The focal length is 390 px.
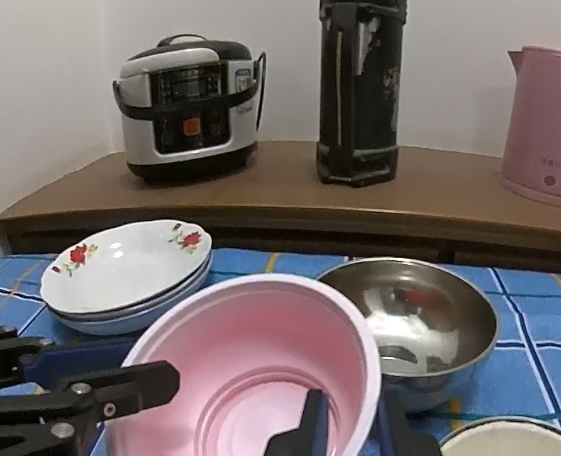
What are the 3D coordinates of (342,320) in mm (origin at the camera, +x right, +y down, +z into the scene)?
(25, 37, 150)

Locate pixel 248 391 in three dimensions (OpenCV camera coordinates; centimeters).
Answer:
(-1.9, 8.2, 18.4)

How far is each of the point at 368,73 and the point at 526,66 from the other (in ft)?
0.782

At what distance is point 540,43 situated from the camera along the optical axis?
1.964 feet

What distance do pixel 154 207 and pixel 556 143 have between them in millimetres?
545

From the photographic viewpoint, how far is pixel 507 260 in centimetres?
39.9

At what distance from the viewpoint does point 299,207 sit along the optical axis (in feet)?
1.426

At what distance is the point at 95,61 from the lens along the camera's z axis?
78.4cm

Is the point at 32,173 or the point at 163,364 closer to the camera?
the point at 163,364

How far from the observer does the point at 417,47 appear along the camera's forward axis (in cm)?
67.9

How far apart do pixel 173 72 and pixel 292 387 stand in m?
0.446

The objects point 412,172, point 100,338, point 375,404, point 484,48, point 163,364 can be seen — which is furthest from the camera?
point 484,48

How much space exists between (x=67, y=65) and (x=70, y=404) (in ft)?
2.730

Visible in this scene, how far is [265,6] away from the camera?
0.710 metres

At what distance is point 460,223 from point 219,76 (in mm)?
367

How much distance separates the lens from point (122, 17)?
0.767 m

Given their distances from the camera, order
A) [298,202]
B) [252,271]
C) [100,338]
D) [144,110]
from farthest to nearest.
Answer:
[144,110]
[298,202]
[252,271]
[100,338]

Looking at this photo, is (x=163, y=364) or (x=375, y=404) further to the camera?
(x=163, y=364)

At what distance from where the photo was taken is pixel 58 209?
0.523m

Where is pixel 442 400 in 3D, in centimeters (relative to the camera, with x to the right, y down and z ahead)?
(9.2, 9.8, 19.1)

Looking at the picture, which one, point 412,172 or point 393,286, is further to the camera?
point 412,172

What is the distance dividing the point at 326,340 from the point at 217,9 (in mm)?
793

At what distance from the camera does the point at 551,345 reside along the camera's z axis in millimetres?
256
